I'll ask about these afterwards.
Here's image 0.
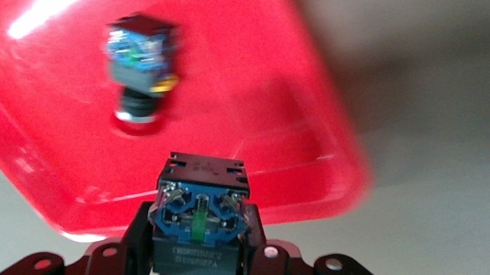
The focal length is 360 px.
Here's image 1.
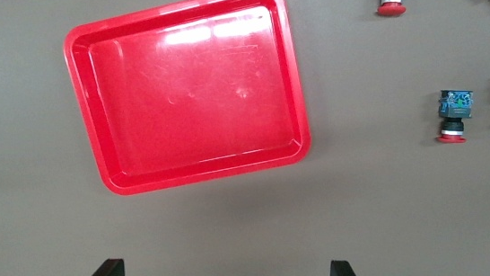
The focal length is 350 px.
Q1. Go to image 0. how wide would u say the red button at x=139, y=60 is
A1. around 4.0 cm

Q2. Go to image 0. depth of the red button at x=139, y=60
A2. around 21.2 cm

